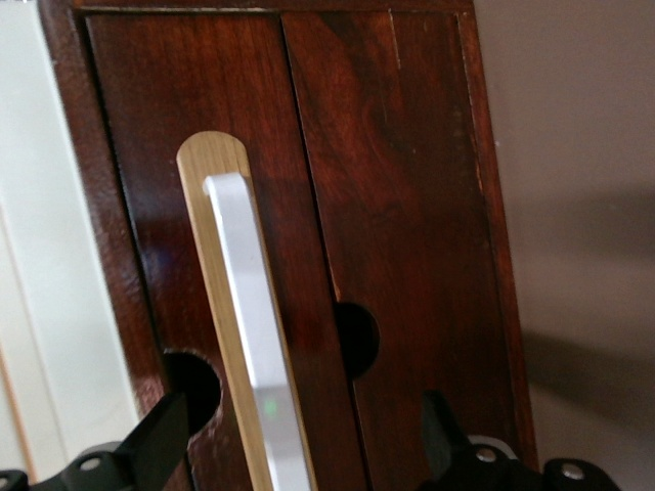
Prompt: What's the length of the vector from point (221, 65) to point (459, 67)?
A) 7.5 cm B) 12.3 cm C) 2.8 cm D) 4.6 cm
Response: B

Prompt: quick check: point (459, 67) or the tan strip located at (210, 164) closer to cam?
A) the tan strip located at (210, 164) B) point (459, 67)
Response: A

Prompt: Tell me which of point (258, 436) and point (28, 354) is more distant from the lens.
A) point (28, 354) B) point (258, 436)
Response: B

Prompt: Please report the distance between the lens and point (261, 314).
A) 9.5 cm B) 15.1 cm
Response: B

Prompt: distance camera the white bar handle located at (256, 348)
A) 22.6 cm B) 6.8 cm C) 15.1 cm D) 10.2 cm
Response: C

